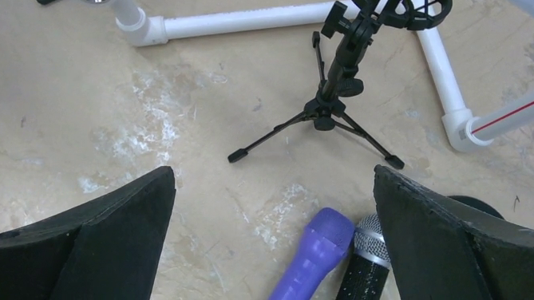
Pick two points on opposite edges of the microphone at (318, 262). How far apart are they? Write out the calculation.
Actual span: about 3.7 cm
Edges: (296, 252), (331, 269)
Span in pixels = sqrt((331 - 296)^2 + (269 - 252)^2) = 39 px
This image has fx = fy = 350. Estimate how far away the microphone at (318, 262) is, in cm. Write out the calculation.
Depth = focal length * actual span / span in pixels = 350 * 3.7 / 39 = 33.2 cm
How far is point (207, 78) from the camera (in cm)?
42.9
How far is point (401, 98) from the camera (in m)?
0.439
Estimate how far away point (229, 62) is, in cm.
43.9
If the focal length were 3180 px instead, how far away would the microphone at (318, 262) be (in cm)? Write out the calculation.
Depth = focal length * actual span / span in pixels = 3180 * 3.7 / 39 = 301.7 cm
